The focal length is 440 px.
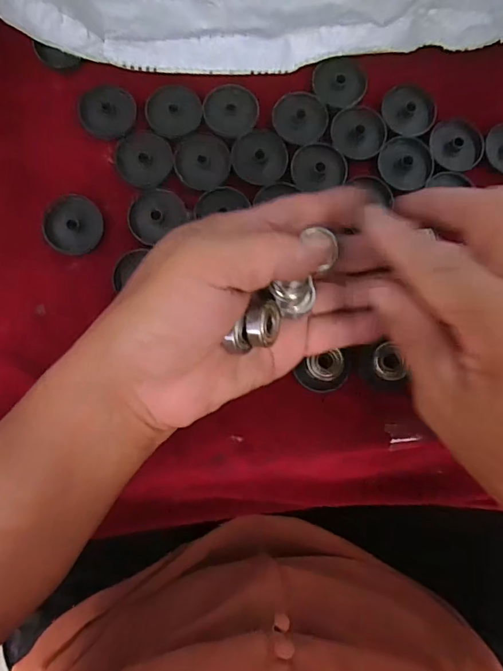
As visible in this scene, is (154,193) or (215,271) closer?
(215,271)

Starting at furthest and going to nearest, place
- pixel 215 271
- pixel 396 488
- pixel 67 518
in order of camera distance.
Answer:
pixel 396 488
pixel 67 518
pixel 215 271

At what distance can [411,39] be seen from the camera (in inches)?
10.73

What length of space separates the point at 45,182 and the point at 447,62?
25.2cm

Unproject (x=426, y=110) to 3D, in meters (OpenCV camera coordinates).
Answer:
(0.106, -0.136, 0.268)

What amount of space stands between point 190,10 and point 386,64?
12.3 centimetres

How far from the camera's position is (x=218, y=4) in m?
0.27

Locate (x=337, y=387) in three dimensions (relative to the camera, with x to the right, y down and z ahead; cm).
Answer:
(4.8, 2.9, 24.6)

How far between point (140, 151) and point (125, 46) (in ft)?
0.20

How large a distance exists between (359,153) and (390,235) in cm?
11.1

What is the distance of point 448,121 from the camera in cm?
26.8

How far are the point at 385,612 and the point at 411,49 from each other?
0.36 m

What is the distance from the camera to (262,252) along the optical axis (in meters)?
0.17

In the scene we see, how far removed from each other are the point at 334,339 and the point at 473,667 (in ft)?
0.74

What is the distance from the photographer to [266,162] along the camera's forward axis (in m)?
0.26

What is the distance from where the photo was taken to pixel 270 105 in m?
0.27

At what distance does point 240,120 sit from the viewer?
10.37 inches

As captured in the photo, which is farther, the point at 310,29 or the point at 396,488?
the point at 396,488

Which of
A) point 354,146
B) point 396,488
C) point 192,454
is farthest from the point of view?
point 396,488

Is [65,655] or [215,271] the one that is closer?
[215,271]

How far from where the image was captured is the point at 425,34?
273 millimetres

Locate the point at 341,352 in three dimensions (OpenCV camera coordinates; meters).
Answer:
(0.049, 0.010, 0.244)

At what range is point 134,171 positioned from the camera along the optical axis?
0.26m
